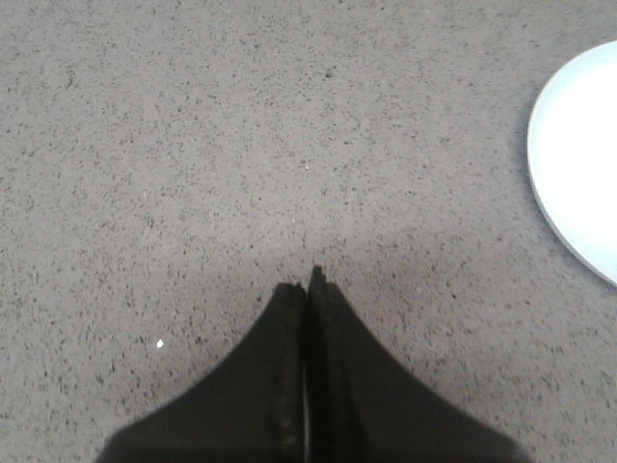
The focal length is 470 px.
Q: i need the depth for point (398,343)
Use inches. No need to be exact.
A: 11 inches
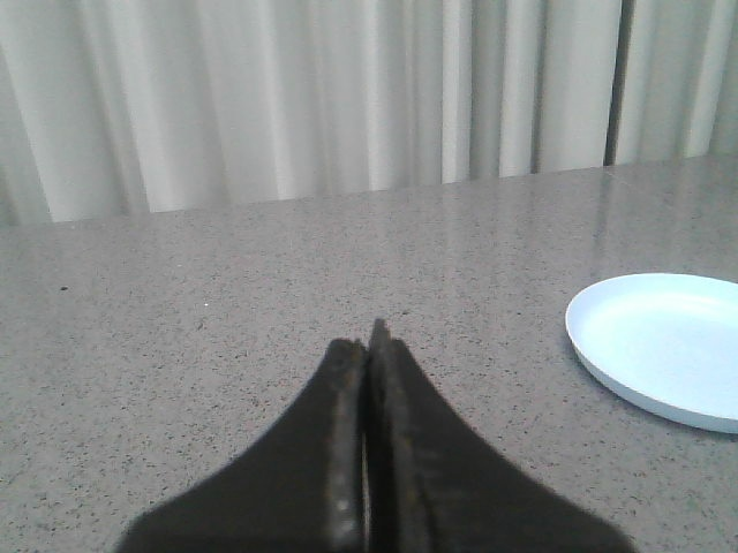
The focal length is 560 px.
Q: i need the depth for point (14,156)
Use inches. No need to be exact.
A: 29 inches
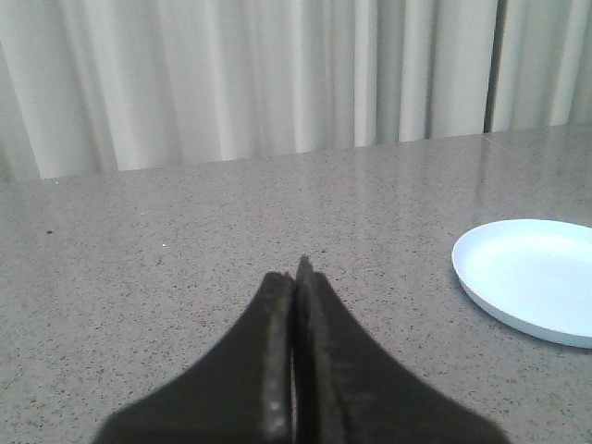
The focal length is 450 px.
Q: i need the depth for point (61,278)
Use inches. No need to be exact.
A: 19 inches
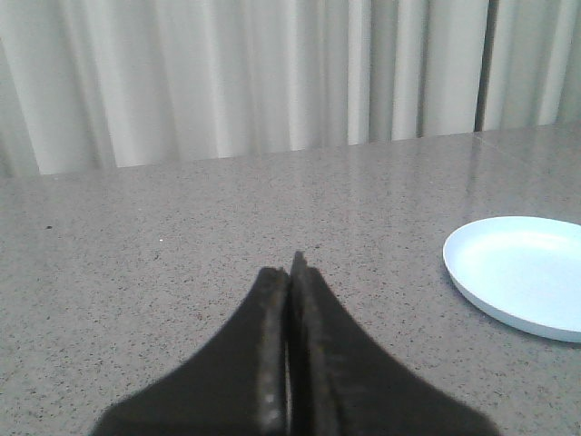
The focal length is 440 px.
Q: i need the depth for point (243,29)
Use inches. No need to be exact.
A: 29 inches
